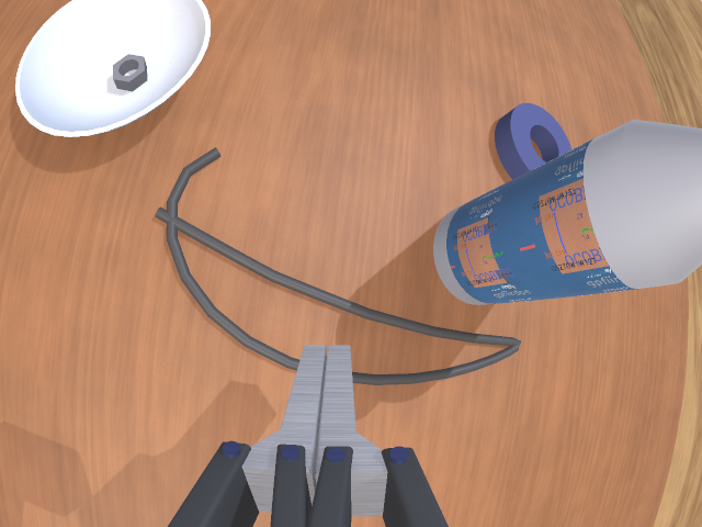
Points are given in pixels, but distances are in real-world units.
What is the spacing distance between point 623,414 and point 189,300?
0.371m

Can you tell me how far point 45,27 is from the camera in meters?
0.129

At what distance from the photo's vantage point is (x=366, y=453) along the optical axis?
0.264 ft

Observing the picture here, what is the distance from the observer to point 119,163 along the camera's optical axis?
6.40 inches

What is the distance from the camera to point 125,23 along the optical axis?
16.5 cm

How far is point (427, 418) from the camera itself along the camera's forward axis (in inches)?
7.63

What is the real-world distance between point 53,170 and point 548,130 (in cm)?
33.5

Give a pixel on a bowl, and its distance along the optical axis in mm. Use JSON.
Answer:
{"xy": [88, 53], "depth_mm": 158}

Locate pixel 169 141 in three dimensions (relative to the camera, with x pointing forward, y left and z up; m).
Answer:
(0.173, 0.099, 0.067)

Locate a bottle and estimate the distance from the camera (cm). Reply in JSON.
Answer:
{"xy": [582, 222], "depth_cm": 10.8}

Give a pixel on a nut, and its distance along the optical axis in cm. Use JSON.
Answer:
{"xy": [127, 67], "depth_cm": 16.2}

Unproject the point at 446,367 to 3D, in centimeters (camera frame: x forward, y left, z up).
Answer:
(20.2, -5.7, -6.1)

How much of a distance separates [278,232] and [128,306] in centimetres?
8.7

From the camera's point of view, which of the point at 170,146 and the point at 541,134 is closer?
the point at 170,146

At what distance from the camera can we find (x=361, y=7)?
0.226m

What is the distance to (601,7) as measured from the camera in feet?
1.280

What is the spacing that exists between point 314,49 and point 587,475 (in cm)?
40.0

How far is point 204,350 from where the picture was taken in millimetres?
164

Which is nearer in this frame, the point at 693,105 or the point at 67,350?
the point at 67,350

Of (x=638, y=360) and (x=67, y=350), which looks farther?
(x=638, y=360)
